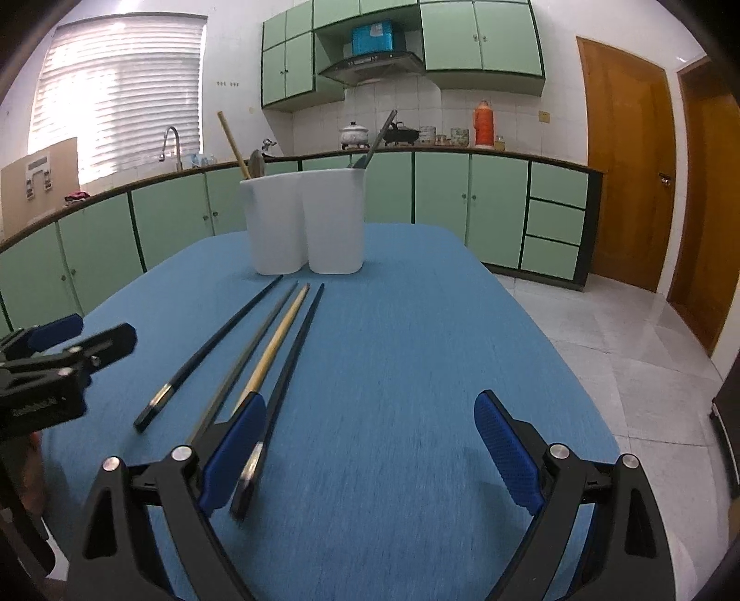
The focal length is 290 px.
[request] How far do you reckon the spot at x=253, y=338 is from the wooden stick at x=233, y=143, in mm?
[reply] 260 mm.
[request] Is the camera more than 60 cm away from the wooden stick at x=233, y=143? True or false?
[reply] False.
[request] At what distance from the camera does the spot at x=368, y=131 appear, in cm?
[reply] 193.7 cm.
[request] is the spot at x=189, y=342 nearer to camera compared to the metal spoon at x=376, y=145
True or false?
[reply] True.
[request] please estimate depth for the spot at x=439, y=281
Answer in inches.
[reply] 12.1 in.
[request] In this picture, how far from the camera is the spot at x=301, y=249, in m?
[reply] 0.342 m.
